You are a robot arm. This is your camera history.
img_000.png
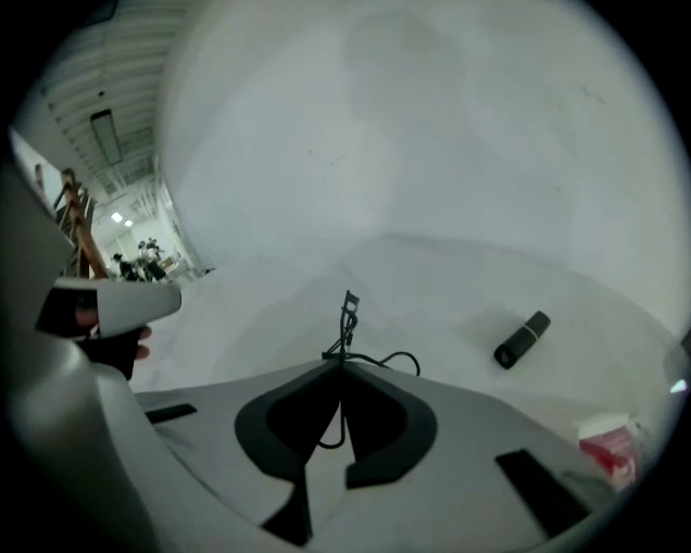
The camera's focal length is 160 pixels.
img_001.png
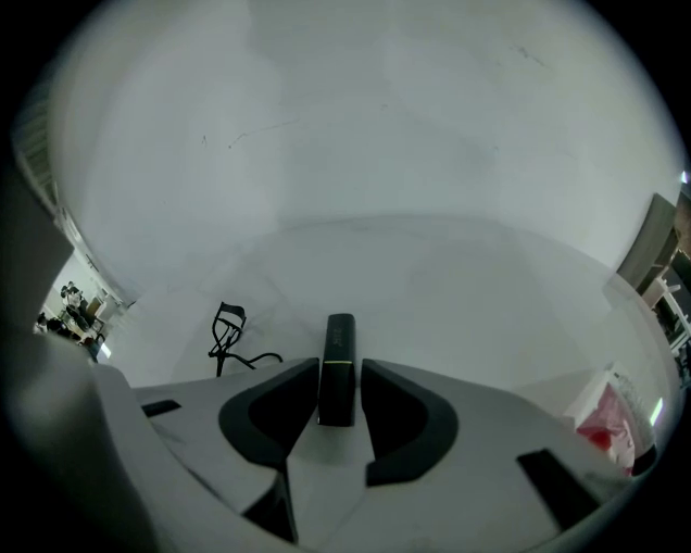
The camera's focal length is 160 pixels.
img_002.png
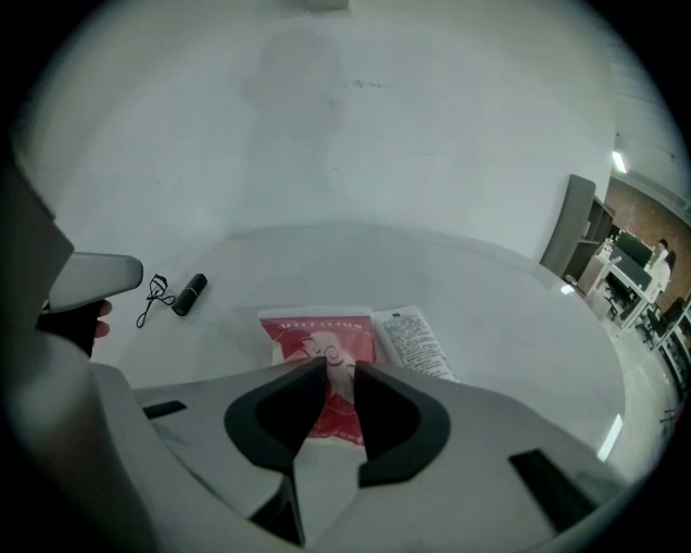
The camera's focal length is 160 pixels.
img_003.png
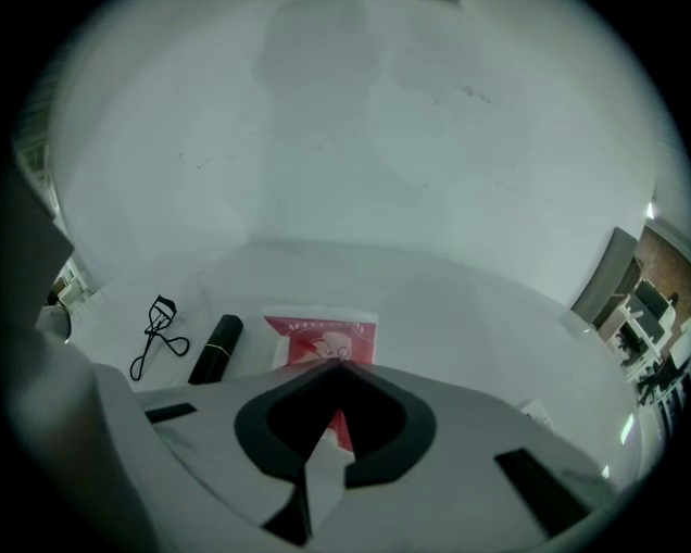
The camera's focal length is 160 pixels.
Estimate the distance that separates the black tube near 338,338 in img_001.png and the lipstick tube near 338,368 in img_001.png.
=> 2.2 centimeters
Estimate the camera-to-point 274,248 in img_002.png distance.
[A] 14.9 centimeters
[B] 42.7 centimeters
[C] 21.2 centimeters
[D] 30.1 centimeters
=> D
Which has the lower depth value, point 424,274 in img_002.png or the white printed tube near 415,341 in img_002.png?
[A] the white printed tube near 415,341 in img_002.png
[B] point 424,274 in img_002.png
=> A
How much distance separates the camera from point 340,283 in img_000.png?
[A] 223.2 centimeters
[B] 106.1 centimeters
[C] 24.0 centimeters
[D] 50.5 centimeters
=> C
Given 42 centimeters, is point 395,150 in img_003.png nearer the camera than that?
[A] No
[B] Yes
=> B
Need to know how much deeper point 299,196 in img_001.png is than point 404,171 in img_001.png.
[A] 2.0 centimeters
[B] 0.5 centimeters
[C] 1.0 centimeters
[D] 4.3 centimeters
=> D
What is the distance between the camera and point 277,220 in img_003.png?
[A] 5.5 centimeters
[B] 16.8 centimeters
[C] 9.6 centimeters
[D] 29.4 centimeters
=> D
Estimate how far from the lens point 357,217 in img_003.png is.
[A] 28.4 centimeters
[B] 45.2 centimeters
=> A
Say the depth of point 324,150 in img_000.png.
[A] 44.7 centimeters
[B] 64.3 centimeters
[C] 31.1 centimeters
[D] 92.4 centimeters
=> C
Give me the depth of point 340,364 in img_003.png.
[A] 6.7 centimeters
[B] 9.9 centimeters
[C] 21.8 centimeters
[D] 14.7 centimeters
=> B
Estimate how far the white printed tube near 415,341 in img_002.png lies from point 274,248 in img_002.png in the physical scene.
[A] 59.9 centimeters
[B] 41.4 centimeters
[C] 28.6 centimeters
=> C
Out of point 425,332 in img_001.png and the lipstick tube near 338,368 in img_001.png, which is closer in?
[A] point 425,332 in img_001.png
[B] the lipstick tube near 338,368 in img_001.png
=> B
